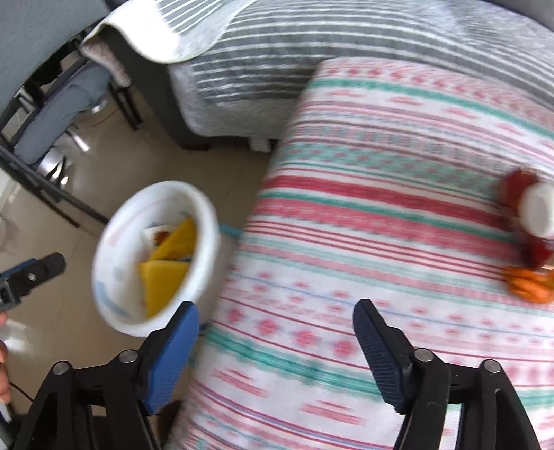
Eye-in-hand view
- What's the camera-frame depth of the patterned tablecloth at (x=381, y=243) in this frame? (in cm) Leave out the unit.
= 19.0
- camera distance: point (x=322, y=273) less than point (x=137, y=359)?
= no
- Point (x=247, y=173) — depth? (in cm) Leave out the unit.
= 69.3
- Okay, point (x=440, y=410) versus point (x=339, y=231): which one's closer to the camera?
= point (x=440, y=410)
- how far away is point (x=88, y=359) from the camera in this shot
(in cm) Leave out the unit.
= 56.0
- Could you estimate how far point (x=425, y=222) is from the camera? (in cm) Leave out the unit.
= 18.7
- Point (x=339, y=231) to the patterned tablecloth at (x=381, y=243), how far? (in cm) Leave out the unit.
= 3.4
